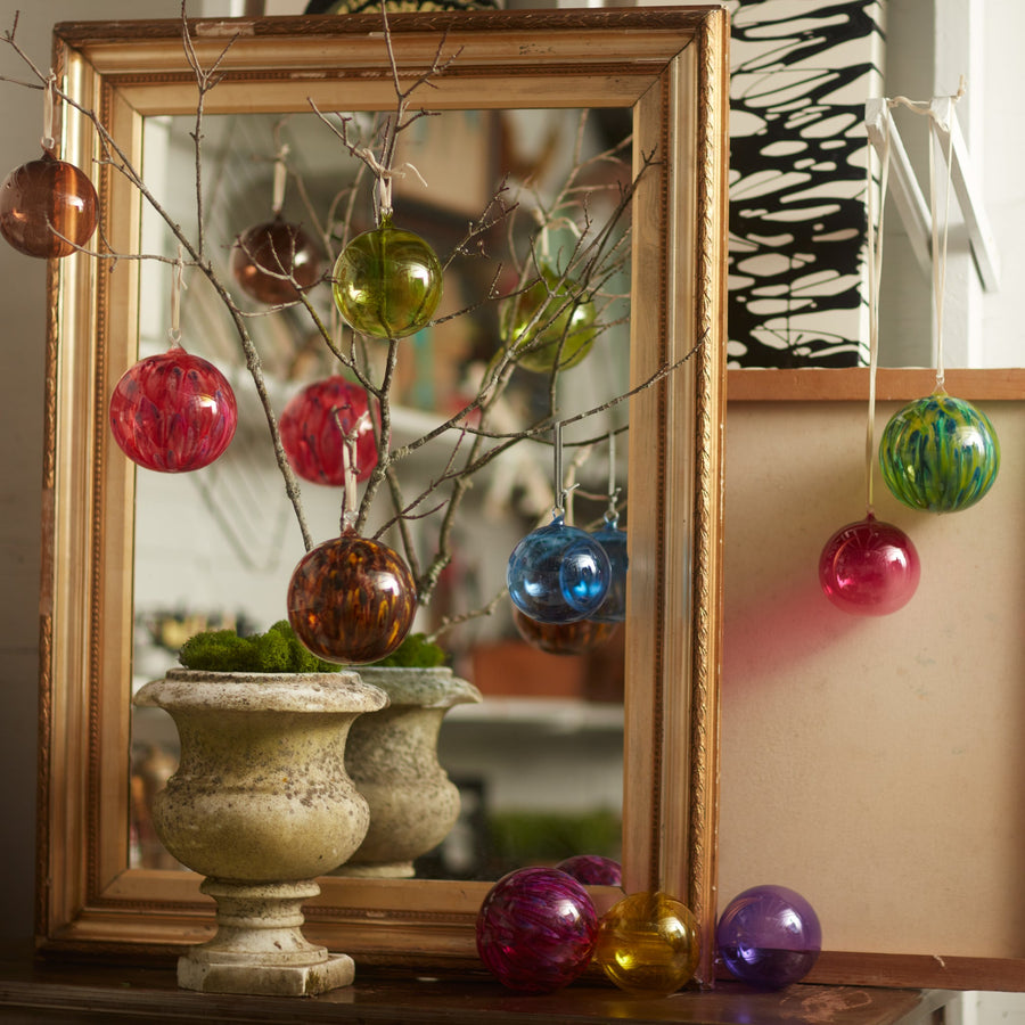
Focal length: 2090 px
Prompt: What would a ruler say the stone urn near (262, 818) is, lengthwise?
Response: About 0.24 m.

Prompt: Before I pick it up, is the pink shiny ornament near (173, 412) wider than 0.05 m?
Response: yep

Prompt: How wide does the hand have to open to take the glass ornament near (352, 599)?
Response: I'd say 0.09 m.

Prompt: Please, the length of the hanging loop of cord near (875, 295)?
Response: Around 0.34 m, longest side.

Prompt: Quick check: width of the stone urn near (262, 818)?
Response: 0.16 m or so.

